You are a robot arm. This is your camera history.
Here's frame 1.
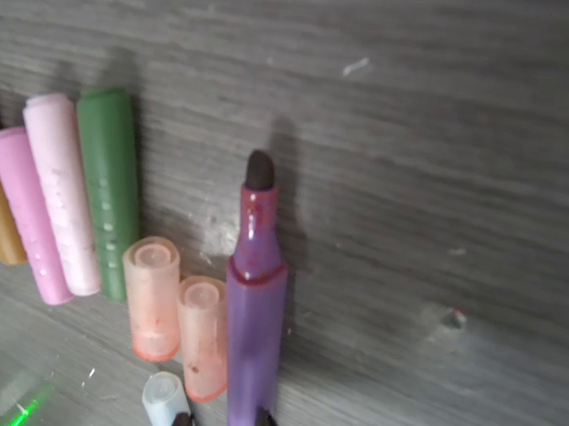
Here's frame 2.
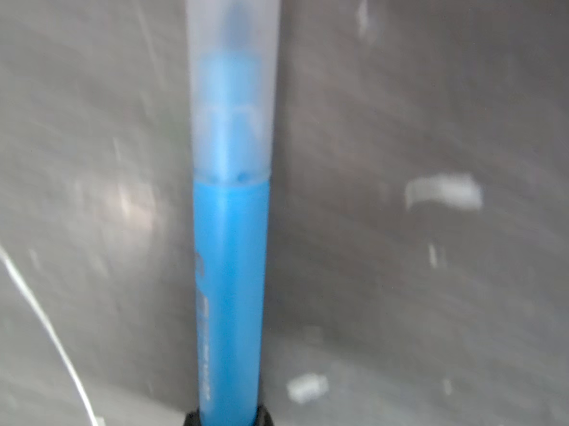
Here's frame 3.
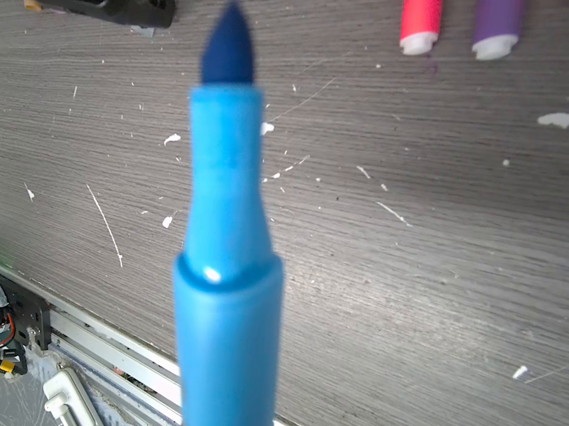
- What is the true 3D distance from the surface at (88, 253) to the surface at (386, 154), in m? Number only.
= 0.275
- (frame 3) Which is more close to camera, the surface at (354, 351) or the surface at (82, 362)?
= surface at (354, 351)
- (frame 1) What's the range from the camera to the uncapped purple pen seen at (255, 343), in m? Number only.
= 0.081
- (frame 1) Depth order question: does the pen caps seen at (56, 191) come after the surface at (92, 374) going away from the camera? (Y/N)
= N.
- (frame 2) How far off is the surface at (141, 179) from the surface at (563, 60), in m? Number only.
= 0.085
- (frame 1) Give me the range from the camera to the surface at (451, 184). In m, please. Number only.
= 0.068
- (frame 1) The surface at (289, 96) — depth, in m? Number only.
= 0.069
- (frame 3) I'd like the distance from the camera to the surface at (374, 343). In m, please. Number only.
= 0.206
